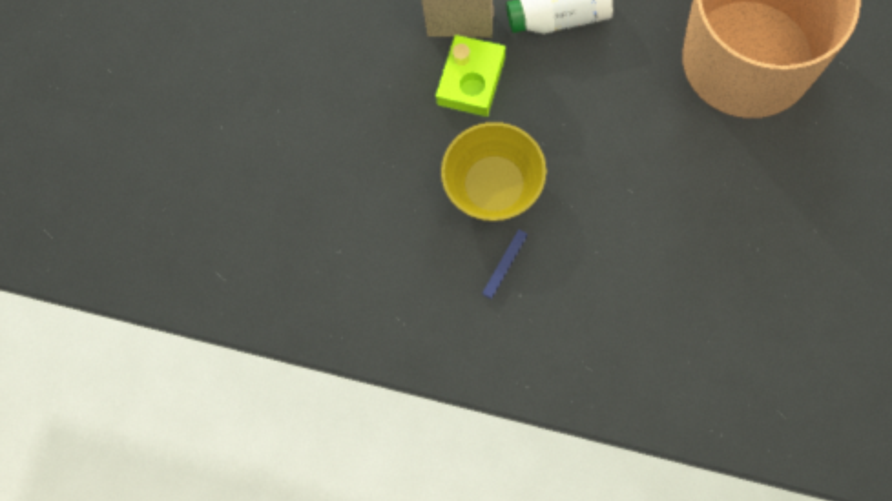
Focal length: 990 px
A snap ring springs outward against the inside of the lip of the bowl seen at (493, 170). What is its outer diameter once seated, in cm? 9 cm.
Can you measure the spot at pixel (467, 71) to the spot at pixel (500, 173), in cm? 10 cm.
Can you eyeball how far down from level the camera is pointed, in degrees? 73°.
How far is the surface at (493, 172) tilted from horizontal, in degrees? 0°.
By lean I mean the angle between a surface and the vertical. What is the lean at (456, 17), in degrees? 0°.
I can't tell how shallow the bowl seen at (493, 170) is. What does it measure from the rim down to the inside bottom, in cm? 3 cm.
